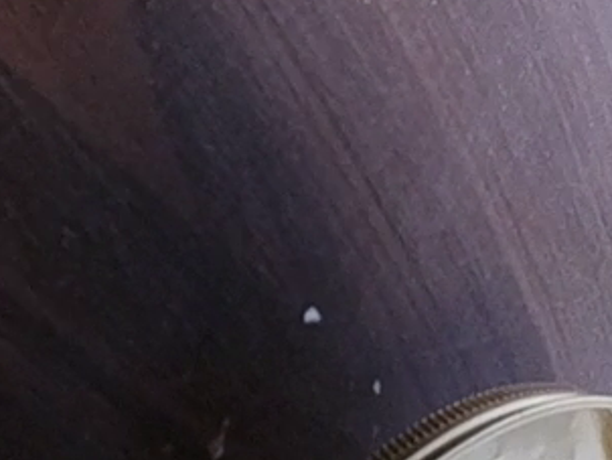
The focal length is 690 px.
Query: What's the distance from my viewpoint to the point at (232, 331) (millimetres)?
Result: Maybe 97 mm.
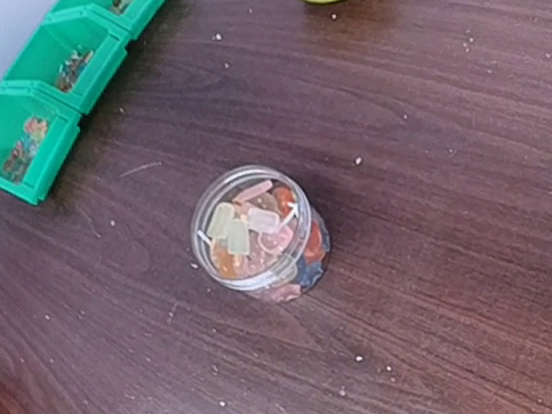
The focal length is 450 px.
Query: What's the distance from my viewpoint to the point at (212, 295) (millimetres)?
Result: Maybe 355 mm.
